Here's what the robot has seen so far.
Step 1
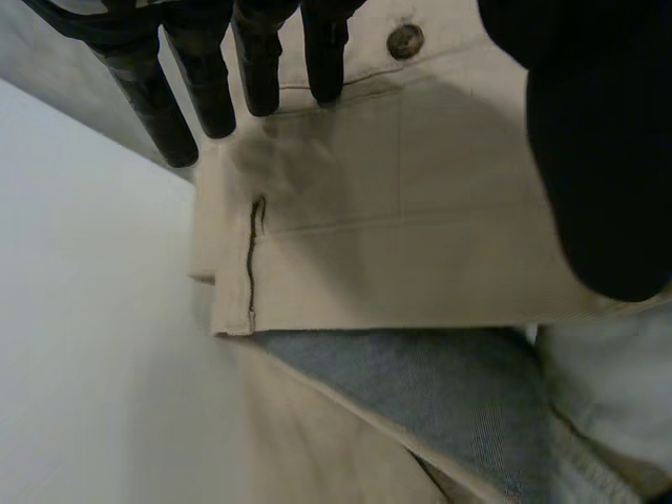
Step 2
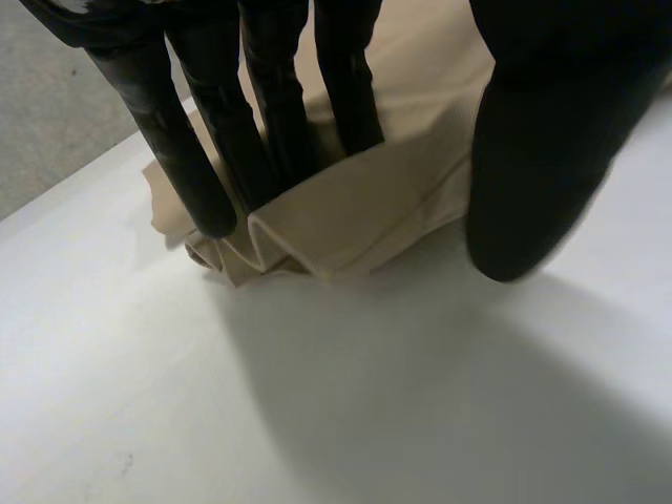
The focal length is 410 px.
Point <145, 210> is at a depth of 30.3 centimeters.
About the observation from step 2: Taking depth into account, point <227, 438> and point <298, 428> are 2.3 centimeters apart.
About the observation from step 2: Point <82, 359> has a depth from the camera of 18.8 centimeters.
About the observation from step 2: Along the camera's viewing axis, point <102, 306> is 21.9 centimeters out.
